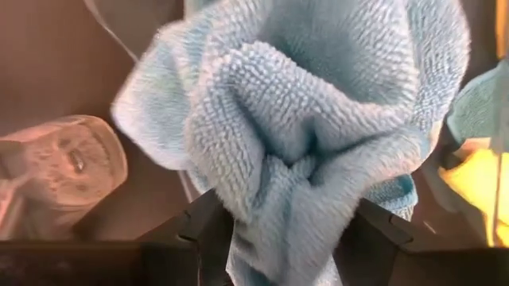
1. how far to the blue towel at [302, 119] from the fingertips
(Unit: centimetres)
Around 4.2cm
